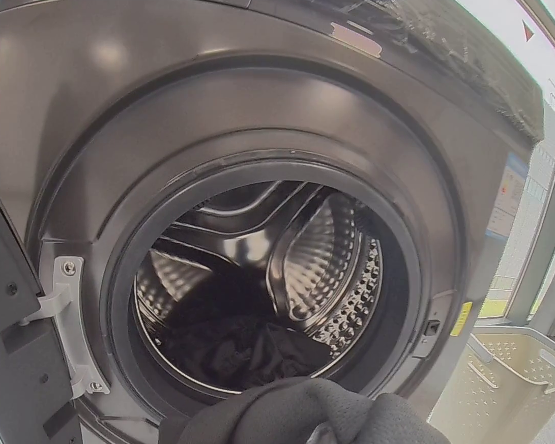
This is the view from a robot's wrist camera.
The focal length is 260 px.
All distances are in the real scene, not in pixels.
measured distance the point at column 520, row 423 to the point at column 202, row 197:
754 millimeters
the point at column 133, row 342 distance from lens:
205 millimeters
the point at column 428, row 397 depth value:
298 millimeters
